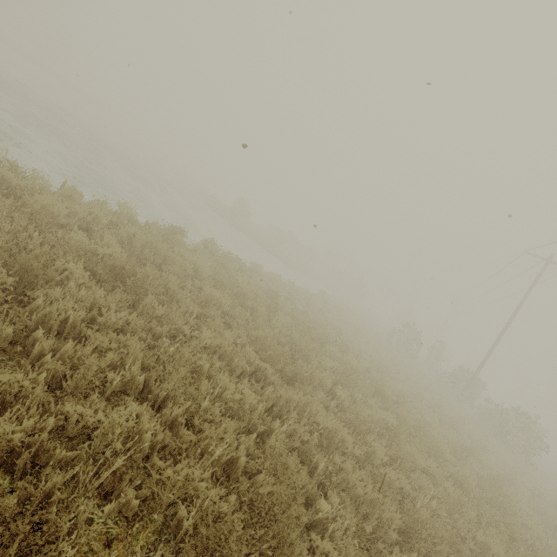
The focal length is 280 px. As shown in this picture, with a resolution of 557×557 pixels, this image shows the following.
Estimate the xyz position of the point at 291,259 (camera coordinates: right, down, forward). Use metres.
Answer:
(1.45, -2.15, 32.06)

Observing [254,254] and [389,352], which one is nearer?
[389,352]

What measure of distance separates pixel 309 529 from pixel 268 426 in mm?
1322

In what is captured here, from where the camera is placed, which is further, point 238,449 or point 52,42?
point 52,42

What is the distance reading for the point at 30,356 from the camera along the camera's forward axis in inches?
113

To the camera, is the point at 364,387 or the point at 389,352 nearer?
the point at 364,387

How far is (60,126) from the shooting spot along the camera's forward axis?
14.8 m

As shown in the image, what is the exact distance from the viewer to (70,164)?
10.5 meters

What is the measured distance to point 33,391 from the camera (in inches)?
96.8

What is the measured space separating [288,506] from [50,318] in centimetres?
353

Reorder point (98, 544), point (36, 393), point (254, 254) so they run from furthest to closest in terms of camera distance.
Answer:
point (254, 254) > point (36, 393) > point (98, 544)

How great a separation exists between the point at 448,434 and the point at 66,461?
11.0 m

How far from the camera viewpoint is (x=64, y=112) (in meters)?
19.9

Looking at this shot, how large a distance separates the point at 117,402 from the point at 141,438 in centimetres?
68

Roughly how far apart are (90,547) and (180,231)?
331 inches

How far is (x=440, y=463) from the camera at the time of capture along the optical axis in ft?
24.1

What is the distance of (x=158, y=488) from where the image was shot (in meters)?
2.60

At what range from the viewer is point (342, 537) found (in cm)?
333

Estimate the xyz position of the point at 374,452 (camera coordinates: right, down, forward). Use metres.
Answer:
(1.86, 3.35, 5.38)

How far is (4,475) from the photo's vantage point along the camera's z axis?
7.00 ft

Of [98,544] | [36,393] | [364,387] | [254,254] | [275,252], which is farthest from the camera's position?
[275,252]

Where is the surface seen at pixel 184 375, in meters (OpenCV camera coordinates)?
(-1.24, 1.28, 3.66)
